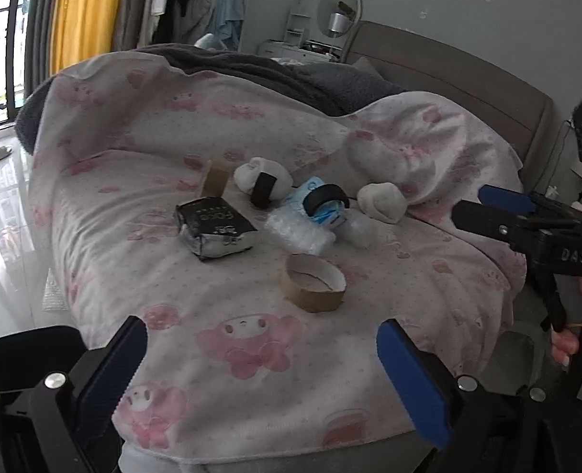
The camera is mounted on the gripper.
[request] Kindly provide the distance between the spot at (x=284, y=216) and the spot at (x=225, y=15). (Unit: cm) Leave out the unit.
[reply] 200.2
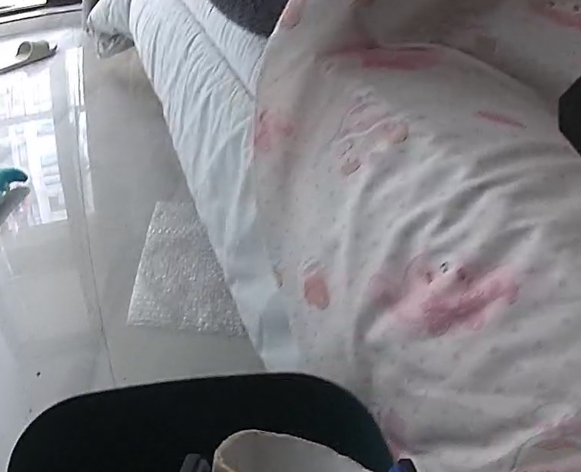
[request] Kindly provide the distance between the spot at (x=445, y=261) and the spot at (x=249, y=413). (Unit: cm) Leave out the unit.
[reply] 14.9
